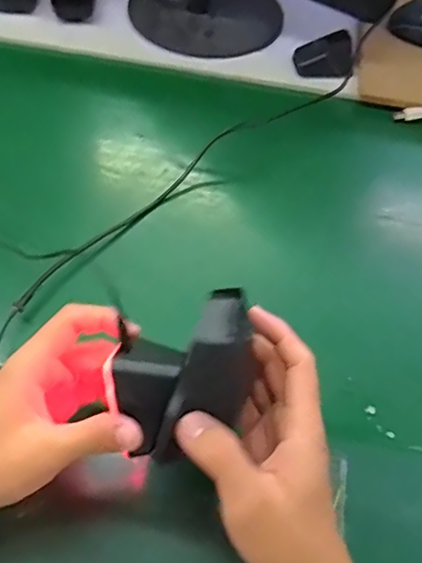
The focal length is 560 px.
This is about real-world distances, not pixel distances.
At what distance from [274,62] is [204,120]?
0.373 feet

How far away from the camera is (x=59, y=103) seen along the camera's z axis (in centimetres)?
62.6

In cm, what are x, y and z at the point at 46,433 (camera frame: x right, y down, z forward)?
(-9.3, 8.6, 31.8)

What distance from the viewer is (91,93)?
628 millimetres

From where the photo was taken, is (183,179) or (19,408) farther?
(183,179)

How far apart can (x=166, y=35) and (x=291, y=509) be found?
56.5 cm

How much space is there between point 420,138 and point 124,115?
32.6cm

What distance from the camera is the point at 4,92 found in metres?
0.627

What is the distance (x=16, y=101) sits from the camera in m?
0.623

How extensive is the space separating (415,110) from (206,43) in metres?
0.251

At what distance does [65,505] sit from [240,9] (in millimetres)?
588

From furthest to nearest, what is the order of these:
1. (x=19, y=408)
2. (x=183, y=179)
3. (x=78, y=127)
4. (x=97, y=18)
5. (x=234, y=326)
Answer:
(x=97, y=18) > (x=78, y=127) > (x=183, y=179) > (x=19, y=408) > (x=234, y=326)

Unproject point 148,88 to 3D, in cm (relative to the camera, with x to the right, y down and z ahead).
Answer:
(-7.1, -21.9, 63.9)

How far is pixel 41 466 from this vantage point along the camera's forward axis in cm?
31.6

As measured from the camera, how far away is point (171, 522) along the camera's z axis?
402mm

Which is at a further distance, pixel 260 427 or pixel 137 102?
pixel 137 102

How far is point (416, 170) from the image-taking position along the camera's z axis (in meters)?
0.600

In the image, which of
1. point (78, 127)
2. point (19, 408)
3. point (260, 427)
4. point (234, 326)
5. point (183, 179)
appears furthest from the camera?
point (78, 127)

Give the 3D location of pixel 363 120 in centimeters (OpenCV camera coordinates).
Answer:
(16.9, -17.8, 62.3)

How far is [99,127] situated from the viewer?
0.623 m

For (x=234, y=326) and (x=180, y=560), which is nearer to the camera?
(x=234, y=326)

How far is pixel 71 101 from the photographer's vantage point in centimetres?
62.6

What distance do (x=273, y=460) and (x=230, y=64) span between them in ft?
1.610
